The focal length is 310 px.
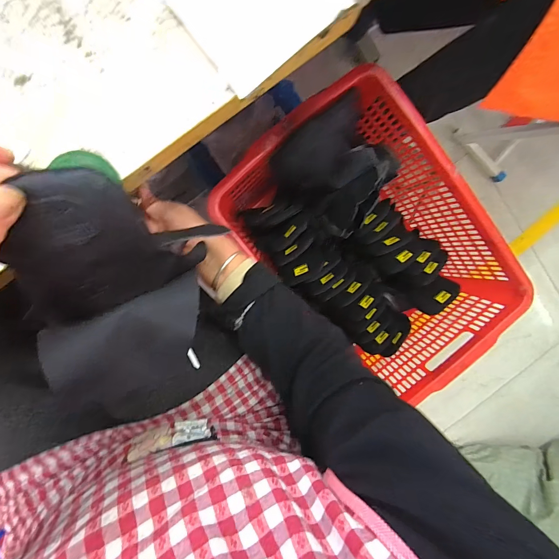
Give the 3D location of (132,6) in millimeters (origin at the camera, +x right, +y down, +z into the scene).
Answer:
(-126, -233, 262)

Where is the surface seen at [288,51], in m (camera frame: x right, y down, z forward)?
(0.008, -0.205, 0.275)

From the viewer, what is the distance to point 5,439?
0.388 metres

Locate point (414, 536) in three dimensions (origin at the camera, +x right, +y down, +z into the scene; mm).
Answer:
(67, 128, 153)

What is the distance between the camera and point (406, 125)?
1.890ft

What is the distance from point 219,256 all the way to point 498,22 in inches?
19.89

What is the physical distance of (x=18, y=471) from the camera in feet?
1.247

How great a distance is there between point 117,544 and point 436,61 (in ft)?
2.383

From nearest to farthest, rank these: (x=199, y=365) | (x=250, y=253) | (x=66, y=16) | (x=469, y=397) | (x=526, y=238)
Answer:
1. (x=66, y=16)
2. (x=199, y=365)
3. (x=250, y=253)
4. (x=526, y=238)
5. (x=469, y=397)

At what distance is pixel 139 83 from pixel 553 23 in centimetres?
49.6

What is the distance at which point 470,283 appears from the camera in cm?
74.4

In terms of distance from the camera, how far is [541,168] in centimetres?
97.4

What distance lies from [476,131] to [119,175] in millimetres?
1152

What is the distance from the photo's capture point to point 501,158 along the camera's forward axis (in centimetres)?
105.2

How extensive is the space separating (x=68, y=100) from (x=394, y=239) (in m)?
0.583

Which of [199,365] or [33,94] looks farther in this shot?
[199,365]

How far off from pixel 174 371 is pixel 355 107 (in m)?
0.535

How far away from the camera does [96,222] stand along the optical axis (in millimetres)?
187

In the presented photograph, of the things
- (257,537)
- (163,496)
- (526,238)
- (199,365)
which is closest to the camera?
(257,537)

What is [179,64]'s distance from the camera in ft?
0.891

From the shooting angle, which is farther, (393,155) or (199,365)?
(393,155)

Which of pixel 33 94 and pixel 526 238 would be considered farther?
pixel 526 238

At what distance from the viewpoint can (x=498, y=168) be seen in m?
1.074
